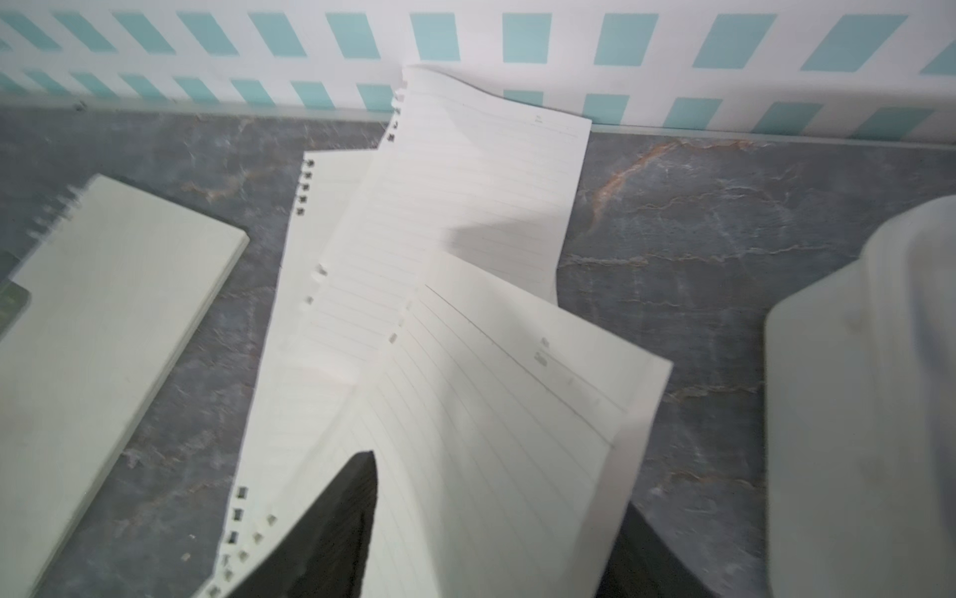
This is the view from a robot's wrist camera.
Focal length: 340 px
### how far is the notebook located at column 124, row 275 in front of gripper along the direction its pointing
1: 9 cm 2: 15 cm
2

### How much left-right adjustment before the fingers are lined up with the notebook located at column 124, row 275?
1: 25 cm to the left 2: 25 cm to the right
1

